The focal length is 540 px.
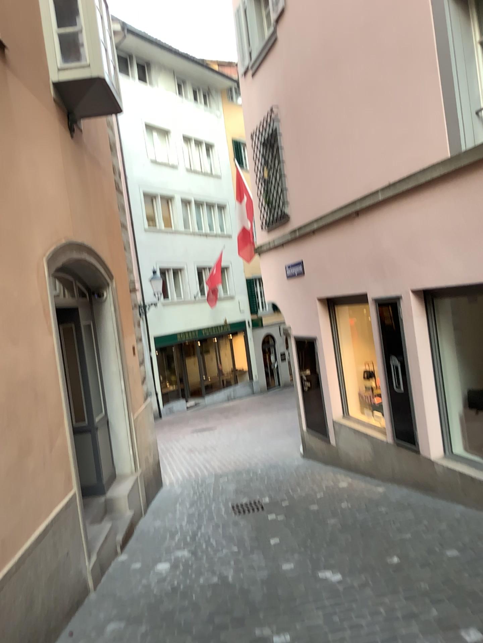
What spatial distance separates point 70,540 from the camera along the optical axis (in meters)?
3.97

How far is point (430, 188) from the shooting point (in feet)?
15.7

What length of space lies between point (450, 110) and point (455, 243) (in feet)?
3.66

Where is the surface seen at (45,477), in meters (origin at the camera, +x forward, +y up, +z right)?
(3.63, -1.07, -1.34)

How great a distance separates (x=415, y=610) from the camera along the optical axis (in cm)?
324

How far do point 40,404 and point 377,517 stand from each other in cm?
320

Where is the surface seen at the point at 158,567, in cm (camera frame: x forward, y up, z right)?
(452, -209, -71)

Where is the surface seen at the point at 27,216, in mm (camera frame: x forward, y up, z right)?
(3908, 756, -1565)

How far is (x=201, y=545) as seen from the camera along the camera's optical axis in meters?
4.97

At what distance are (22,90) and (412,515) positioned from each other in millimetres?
4847

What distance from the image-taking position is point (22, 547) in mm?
3049

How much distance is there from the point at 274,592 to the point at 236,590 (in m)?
0.30

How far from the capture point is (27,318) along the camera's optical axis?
366 cm

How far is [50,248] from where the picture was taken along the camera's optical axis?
4.43 m

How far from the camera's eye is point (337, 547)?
4.48 metres

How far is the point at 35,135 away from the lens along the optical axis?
4242 millimetres
